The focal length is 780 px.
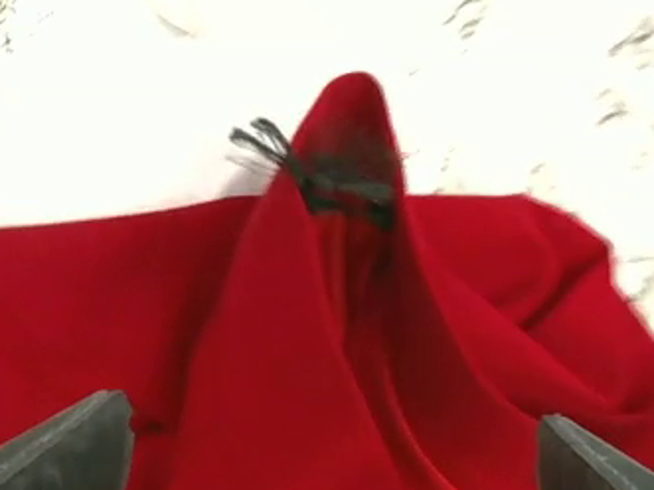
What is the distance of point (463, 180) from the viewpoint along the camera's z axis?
1.084 feet

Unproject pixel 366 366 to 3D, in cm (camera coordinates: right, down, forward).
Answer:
(1.4, 4.2, 26.7)

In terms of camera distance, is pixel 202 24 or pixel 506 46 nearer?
pixel 202 24

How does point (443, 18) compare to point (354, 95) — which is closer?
point (354, 95)

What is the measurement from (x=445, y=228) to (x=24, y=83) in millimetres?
161

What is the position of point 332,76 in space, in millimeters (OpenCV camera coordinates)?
(3, -64, 307)

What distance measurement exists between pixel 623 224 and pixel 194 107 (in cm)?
20.9

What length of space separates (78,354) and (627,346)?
22.1 centimetres

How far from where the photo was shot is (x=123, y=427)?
146 mm

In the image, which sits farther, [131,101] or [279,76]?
[279,76]

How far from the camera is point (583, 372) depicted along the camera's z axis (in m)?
0.31

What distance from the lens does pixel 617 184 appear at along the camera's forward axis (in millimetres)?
365

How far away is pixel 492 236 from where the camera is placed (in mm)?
320

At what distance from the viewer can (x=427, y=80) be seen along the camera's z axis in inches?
12.75

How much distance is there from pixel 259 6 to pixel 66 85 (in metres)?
0.08

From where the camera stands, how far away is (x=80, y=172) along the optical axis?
0.881ft

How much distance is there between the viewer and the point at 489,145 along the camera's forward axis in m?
0.34

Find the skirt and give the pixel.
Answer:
[315, 445]
